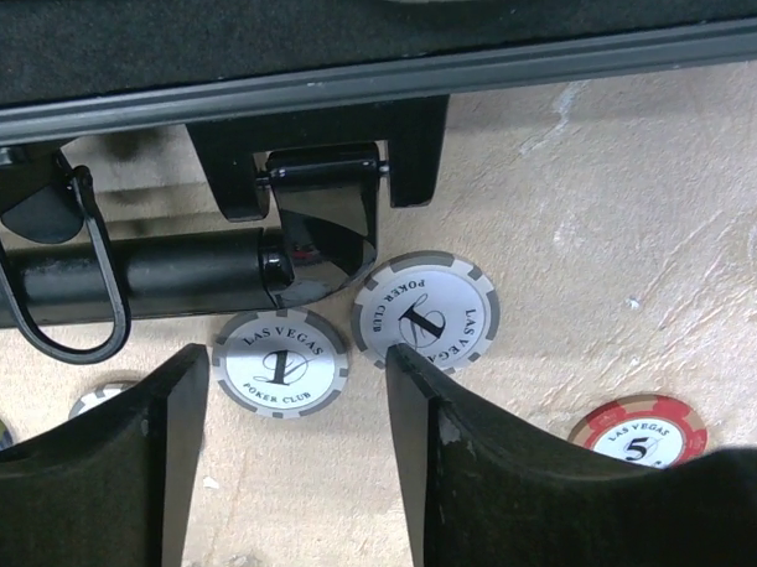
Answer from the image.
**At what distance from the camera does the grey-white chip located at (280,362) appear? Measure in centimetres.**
15.9 cm

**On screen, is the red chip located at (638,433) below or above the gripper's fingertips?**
Below

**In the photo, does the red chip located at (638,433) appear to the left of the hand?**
No

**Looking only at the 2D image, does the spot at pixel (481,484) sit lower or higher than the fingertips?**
Lower

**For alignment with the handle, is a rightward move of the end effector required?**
No

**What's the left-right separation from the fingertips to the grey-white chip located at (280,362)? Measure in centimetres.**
Left: 0.5 cm

